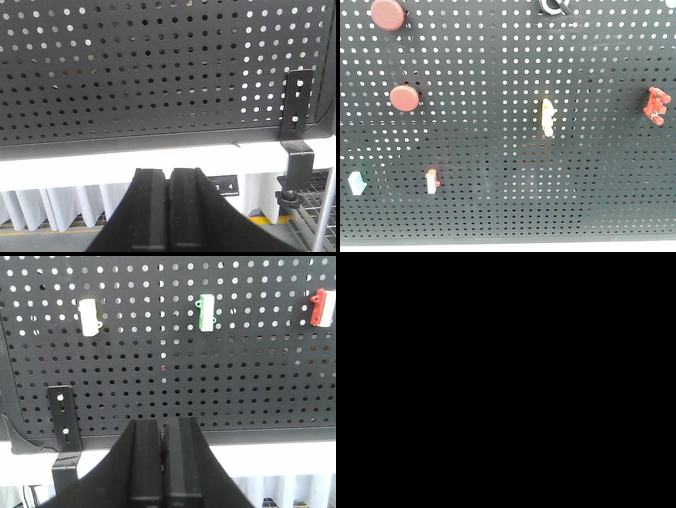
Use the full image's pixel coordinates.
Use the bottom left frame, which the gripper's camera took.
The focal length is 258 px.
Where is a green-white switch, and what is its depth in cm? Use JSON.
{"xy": [207, 313], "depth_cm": 27.8}
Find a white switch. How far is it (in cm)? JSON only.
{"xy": [89, 317], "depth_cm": 27.7}
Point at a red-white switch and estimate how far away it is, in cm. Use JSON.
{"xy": [321, 308], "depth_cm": 28.0}
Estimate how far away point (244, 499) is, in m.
0.065
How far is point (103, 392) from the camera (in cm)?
32.4
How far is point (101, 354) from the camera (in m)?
0.308
